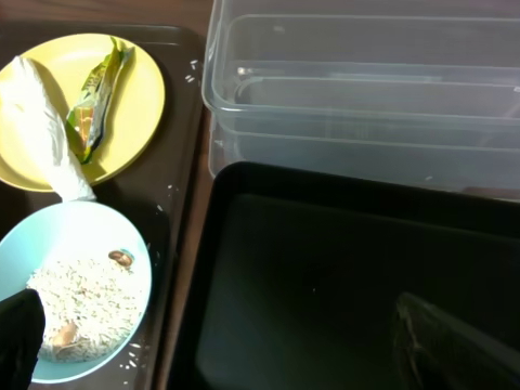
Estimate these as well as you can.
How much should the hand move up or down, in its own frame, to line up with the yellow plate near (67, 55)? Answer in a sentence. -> Move 2.0 in up.
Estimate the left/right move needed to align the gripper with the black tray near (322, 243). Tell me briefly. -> 3.4 in right, approximately.
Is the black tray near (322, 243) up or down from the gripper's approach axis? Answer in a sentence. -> The gripper should go down.
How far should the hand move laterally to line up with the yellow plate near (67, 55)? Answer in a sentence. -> It comes to 6.2 in left.
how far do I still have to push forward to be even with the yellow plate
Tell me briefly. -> 12.9 in along the approach axis.
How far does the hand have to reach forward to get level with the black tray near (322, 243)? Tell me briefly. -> About 6.7 in.
